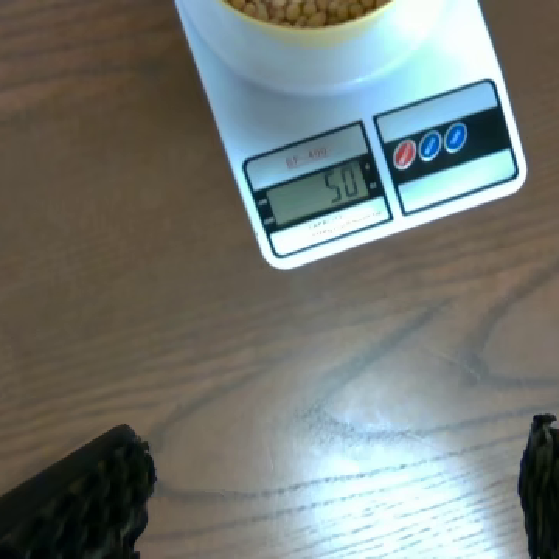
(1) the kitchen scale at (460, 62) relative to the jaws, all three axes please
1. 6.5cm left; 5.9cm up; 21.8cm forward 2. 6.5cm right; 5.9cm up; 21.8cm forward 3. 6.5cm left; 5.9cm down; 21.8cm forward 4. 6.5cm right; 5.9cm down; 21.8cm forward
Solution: 2
